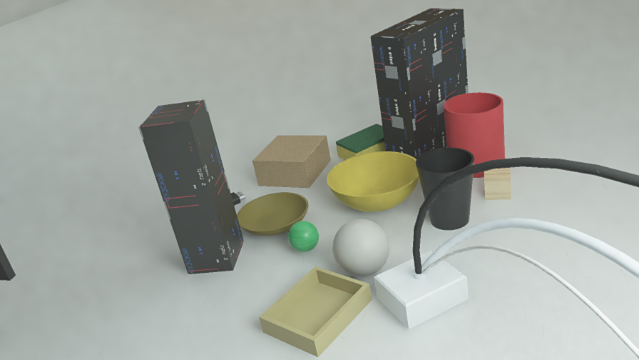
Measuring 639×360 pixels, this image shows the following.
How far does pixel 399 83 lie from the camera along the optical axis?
851 millimetres

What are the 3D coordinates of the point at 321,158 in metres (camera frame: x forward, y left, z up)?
(0.961, -0.003, 0.034)

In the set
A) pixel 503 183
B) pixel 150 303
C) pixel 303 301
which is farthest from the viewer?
pixel 503 183

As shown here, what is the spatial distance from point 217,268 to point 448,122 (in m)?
0.380

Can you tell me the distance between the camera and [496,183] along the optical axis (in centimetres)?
79.2

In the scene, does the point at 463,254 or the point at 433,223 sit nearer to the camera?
the point at 463,254

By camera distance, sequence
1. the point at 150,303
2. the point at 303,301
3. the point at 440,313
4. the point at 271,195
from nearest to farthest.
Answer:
the point at 440,313 → the point at 303,301 → the point at 150,303 → the point at 271,195

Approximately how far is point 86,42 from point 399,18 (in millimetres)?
1225

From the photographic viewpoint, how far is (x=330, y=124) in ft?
3.727

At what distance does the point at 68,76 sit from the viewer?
72.58 inches

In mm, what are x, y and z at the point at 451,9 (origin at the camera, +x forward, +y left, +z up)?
(901, -199, 256)

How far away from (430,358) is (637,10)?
1224mm

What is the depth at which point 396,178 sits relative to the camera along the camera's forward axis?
2.873ft

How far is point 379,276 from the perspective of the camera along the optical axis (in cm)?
64.8

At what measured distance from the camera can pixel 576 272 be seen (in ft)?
2.126

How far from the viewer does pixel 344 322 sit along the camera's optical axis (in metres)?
0.630

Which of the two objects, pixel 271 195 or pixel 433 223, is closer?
pixel 433 223

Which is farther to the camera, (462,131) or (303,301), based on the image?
(462,131)

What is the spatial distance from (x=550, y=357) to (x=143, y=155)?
0.851 meters

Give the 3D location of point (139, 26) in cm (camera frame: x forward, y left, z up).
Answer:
(236.6, 71.2, 60.4)

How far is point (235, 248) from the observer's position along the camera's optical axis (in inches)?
30.76

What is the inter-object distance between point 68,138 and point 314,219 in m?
0.751

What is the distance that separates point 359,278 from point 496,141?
0.982ft
